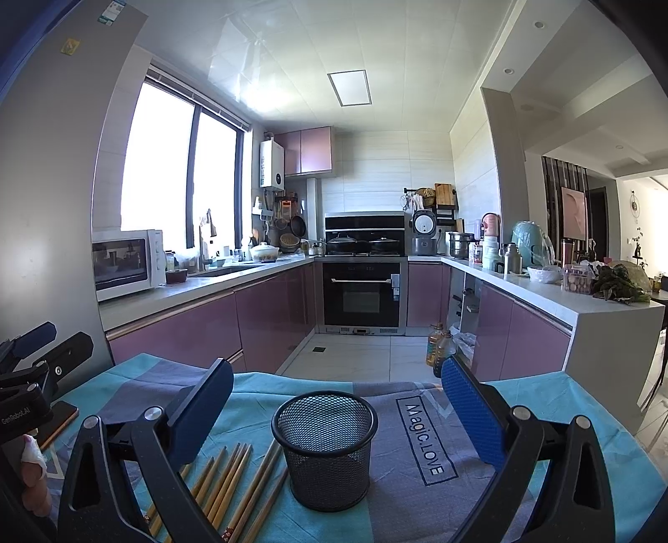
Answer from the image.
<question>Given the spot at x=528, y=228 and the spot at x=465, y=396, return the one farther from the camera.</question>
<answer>The spot at x=528, y=228</answer>
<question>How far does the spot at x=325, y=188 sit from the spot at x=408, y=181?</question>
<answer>About 98 cm</answer>
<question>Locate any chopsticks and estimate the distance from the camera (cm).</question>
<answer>x=234, y=484, 19 cm</answer>
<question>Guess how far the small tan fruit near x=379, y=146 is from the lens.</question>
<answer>Not in view</answer>
